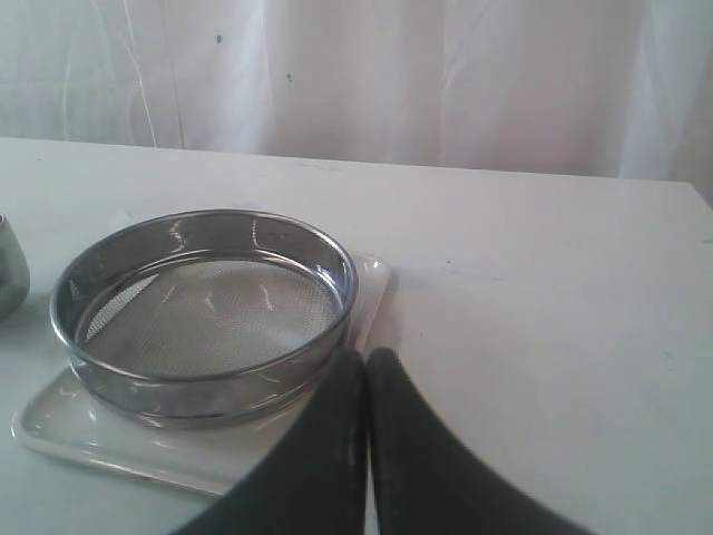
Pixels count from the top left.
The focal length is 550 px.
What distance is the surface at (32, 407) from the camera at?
Its depth is about 34.4 centimeters.
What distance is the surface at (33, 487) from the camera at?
Its depth is about 30.2 centimeters.
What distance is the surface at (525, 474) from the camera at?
Its depth is about 30.9 centimeters.
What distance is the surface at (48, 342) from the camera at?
Its depth is about 40.8 centimeters.
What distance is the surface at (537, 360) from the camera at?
Its depth is about 39.0 centimeters.
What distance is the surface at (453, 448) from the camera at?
Its depth is about 7.8 centimeters.
